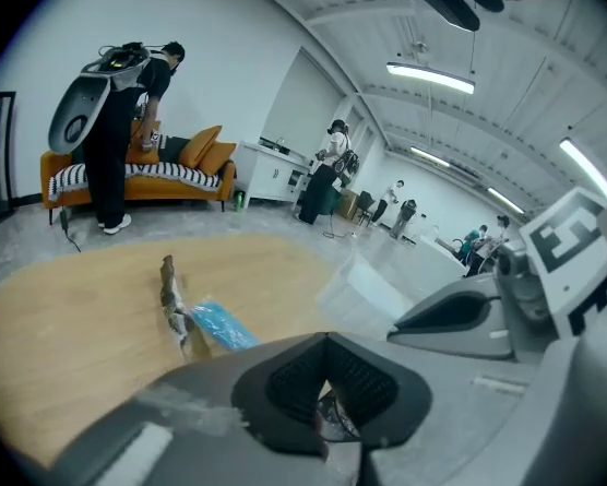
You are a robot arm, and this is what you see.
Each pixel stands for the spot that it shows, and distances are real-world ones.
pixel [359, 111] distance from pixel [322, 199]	2.76 metres
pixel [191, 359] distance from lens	0.19 metres
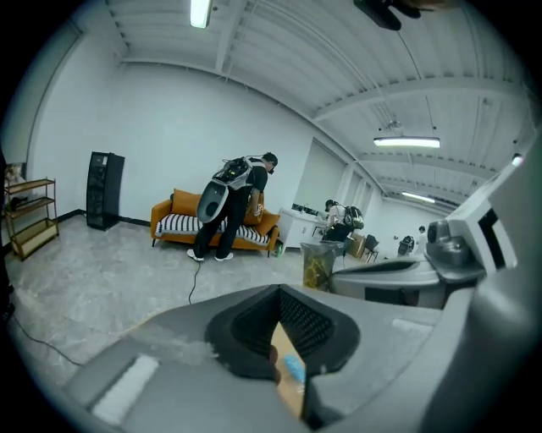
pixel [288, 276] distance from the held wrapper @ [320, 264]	1.68 metres
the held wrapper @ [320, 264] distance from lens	0.13 metres
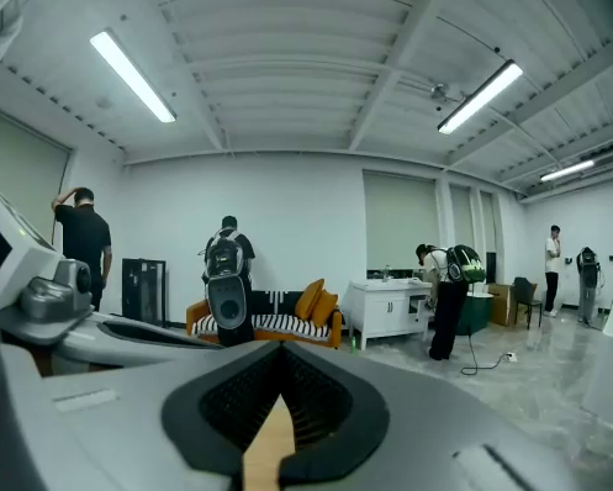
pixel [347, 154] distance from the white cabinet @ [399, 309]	2.29 metres
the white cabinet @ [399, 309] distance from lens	2.14 metres
